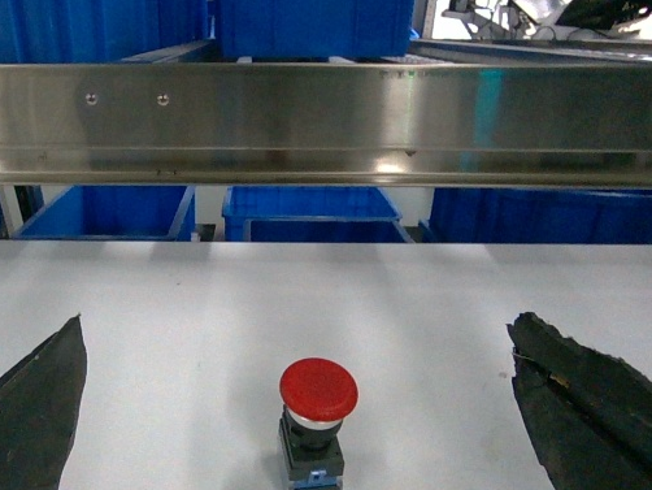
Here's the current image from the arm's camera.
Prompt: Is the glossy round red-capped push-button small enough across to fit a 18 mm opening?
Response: no

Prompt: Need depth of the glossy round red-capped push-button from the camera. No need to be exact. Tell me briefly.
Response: Around 255 mm.

